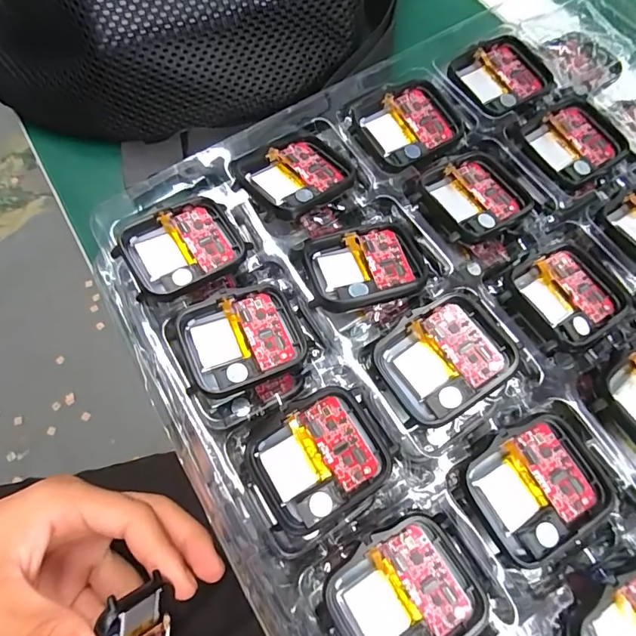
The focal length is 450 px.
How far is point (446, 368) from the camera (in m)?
0.157
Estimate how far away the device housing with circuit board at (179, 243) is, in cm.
18.1
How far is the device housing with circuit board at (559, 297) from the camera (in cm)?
17.0
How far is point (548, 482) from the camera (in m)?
0.144
